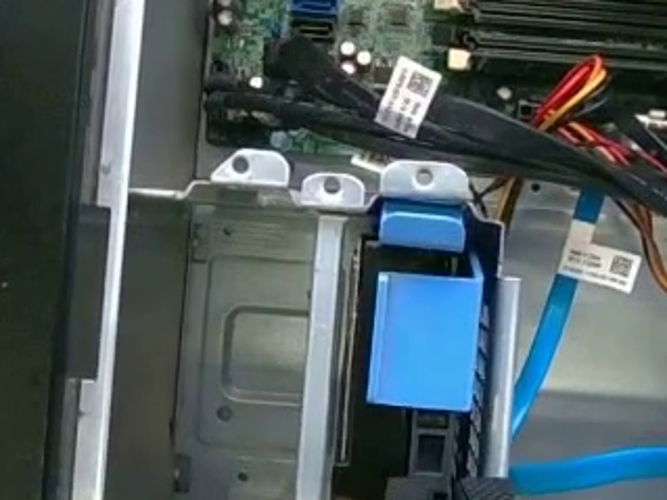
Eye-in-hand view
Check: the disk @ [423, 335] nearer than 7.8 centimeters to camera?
no
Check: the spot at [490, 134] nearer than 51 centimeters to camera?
yes
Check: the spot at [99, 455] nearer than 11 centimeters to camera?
no
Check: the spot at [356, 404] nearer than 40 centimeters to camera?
yes
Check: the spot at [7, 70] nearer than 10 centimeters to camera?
no
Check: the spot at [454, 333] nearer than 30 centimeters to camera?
yes
